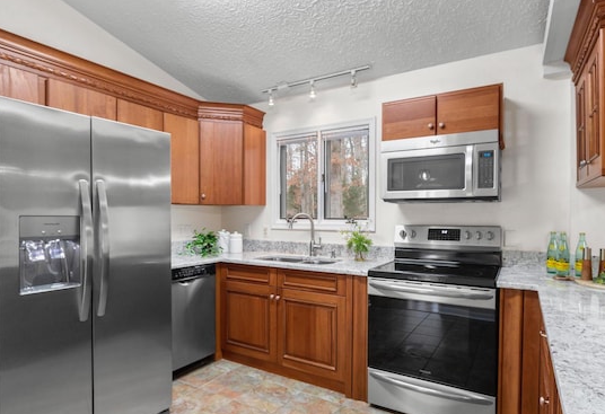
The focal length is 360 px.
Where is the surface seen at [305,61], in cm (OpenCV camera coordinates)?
(3, -120, 299)

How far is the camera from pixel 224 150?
11.4ft

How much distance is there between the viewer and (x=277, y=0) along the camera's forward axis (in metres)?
2.46

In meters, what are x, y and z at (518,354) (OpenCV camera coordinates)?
(1.17, 0.80, 1.85)

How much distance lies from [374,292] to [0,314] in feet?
6.25

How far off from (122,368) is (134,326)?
0.73 ft

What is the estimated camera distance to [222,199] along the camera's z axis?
3455 mm

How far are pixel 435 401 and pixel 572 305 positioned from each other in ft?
3.42

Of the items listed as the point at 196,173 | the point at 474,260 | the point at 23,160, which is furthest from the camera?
the point at 196,173

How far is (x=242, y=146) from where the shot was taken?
3484mm

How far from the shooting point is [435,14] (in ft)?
7.60

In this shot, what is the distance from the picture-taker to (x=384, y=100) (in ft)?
10.0

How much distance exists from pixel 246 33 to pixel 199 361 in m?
2.67

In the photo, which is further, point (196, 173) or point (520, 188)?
point (196, 173)

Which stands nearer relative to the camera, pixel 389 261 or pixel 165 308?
pixel 165 308

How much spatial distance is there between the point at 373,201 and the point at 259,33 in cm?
162

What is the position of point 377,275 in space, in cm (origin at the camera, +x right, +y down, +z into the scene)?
(49, 45, 229)

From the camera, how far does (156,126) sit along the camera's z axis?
3.10m

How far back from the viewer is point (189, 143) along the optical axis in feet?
11.0

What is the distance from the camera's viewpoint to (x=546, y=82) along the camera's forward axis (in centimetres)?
241

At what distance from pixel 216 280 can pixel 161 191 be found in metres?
1.13

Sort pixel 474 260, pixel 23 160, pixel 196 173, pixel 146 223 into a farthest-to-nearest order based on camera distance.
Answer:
pixel 196 173 → pixel 474 260 → pixel 146 223 → pixel 23 160

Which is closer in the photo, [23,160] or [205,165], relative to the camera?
[23,160]
